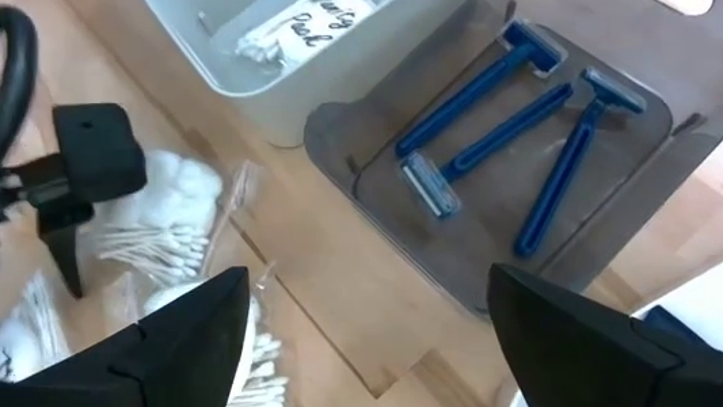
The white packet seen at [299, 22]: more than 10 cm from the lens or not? Yep
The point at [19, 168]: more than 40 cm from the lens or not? Nope
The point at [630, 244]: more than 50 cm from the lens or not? Nope
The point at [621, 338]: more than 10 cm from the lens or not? Nope
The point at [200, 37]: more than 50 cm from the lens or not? Nope
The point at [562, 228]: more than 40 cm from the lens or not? Nope
